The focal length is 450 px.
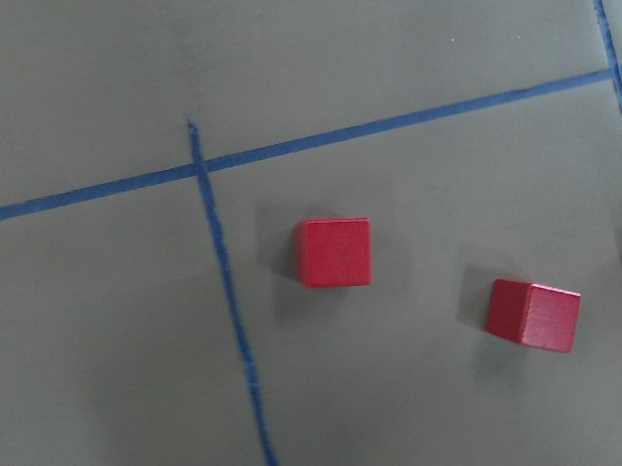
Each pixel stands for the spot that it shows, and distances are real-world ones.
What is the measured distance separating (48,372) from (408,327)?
289 mm

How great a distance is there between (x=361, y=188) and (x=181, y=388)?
0.22 meters

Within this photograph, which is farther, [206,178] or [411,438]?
[411,438]

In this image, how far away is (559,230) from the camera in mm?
419

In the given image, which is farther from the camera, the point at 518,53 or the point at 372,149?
the point at 518,53

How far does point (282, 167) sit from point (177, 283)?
4.97 inches

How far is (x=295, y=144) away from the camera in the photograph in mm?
378

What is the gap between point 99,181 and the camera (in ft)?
1.15

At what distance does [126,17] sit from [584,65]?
1.351 ft

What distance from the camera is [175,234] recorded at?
0.36 m

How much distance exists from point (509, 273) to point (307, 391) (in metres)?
0.21

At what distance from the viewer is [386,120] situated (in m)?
0.39

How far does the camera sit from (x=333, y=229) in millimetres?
332

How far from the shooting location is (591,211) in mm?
426

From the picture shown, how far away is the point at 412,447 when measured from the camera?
1.276ft

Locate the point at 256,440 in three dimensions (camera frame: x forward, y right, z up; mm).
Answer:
(367, -44, -168)

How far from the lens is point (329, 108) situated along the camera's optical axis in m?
0.38

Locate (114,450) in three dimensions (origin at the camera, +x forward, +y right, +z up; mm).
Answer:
(348, -152, -168)

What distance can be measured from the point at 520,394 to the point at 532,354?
38 millimetres

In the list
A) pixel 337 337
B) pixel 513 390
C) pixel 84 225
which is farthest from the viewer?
pixel 513 390

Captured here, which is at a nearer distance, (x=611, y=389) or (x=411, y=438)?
(x=411, y=438)

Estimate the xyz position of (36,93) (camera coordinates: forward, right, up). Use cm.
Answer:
(34.4, -20.9, 10.6)

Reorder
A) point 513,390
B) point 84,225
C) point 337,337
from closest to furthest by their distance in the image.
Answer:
point 84,225, point 337,337, point 513,390
